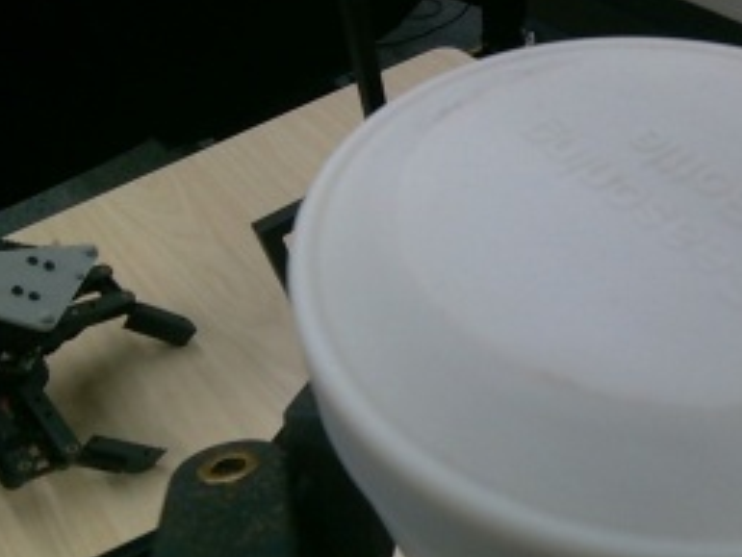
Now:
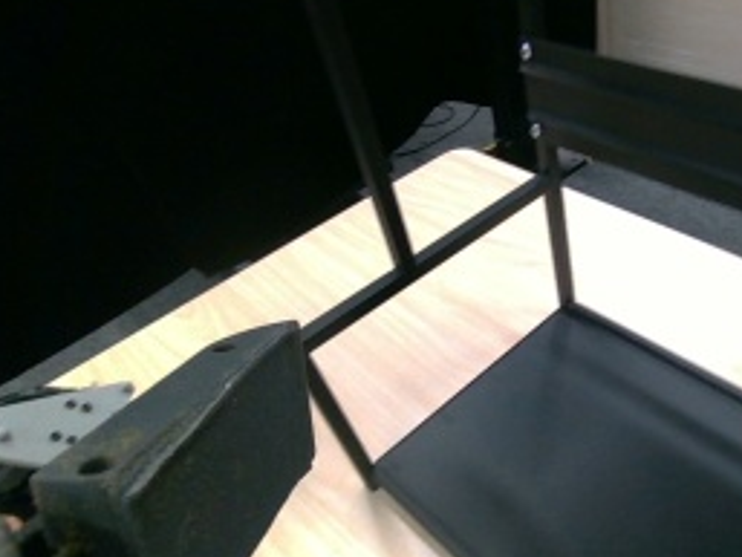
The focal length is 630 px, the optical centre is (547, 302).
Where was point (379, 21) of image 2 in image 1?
out of view
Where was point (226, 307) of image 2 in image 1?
[192, 182]
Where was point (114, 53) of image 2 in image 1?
out of view
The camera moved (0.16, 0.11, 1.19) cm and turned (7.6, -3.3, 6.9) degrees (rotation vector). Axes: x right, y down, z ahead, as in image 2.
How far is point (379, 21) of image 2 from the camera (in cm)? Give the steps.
Match in image 1: out of view, so can't triangulate
Estimated depth ≈ 141.8 cm
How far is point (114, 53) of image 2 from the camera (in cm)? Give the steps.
Match in image 1: out of view, so can't triangulate
Estimated depth ≈ 103.8 cm
